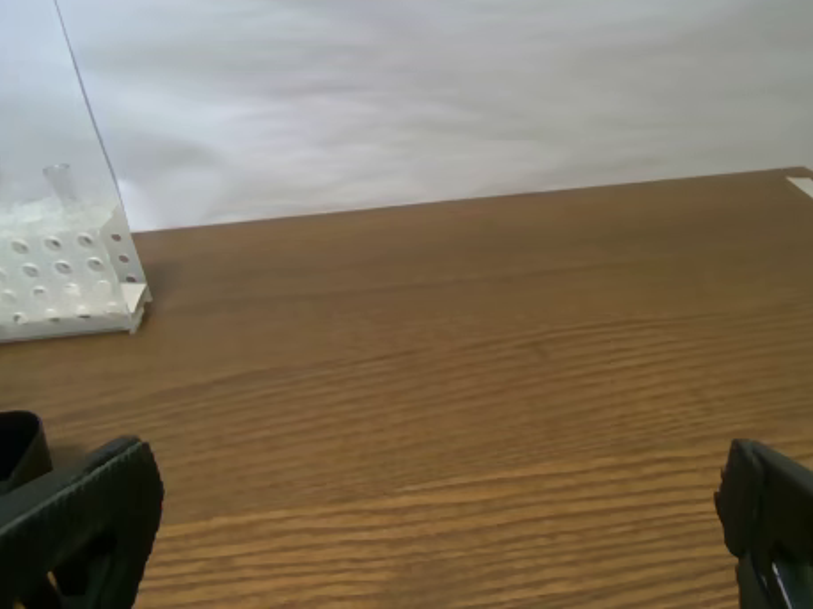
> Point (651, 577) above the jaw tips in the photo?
no
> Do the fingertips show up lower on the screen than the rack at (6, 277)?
yes
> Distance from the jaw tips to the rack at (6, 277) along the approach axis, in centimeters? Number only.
26.4
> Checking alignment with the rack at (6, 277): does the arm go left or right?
left
